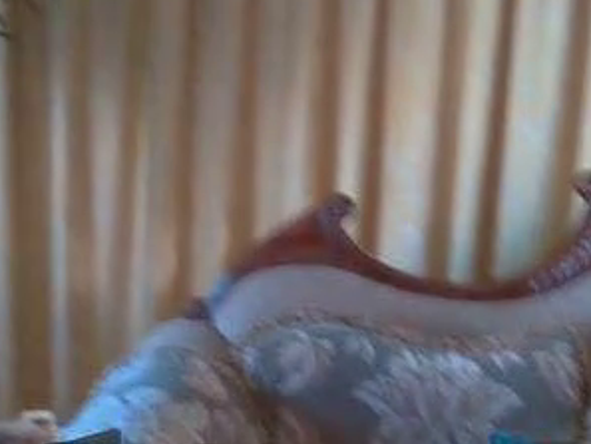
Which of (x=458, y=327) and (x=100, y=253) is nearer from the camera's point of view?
(x=458, y=327)

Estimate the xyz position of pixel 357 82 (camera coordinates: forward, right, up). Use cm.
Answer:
(229.1, 17.5, 39.9)

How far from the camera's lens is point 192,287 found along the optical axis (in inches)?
94.37

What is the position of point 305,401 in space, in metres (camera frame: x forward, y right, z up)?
(1.510, 0.018, -0.348)

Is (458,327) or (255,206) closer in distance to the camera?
(458,327)

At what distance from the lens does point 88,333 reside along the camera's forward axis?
8.000 feet

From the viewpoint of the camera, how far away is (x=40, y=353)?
96.56 inches

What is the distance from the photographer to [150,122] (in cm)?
234.9

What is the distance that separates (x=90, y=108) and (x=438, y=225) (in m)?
1.091

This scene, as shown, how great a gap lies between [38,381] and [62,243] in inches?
18.19

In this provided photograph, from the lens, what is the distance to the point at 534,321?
1709mm

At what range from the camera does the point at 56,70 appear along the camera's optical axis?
2339 mm

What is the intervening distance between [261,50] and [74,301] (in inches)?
37.70

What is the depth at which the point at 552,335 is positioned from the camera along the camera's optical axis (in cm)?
161.1

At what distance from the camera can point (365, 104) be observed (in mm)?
2300

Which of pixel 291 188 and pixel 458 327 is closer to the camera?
pixel 458 327

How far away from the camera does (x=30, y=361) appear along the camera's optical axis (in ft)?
8.061

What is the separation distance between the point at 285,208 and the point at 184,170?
0.327 m

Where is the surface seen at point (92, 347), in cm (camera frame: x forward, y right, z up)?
(244.4, -64.3, -39.7)

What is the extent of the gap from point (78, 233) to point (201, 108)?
21.39 inches

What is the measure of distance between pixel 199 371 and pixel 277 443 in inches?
8.30
